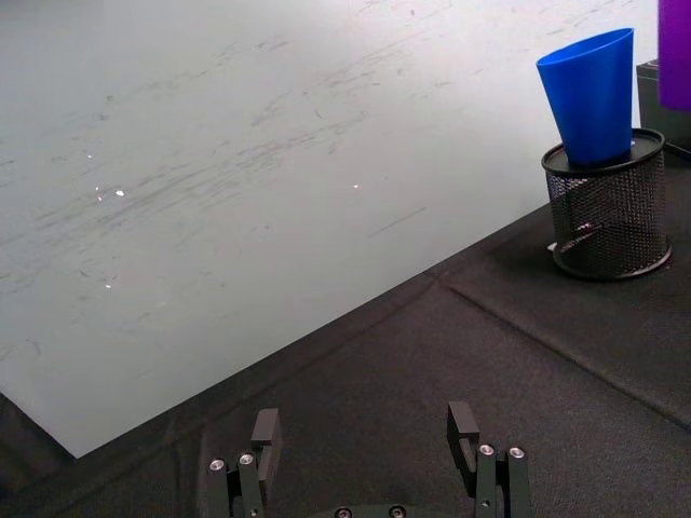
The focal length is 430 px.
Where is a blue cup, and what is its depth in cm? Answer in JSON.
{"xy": [586, 76], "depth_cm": 29.3}
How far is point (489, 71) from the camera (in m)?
0.71
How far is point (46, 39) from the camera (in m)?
0.53
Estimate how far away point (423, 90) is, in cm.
68.8
